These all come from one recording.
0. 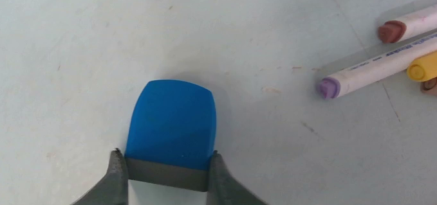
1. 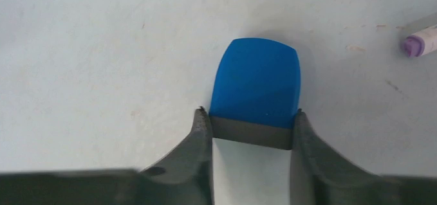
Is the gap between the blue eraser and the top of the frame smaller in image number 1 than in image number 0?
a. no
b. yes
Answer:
b.
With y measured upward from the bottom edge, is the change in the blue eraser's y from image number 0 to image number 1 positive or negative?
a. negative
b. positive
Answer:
b.
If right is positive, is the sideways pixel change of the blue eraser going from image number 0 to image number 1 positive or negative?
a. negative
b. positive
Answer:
b.
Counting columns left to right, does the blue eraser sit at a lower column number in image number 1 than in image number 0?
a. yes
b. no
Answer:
b.
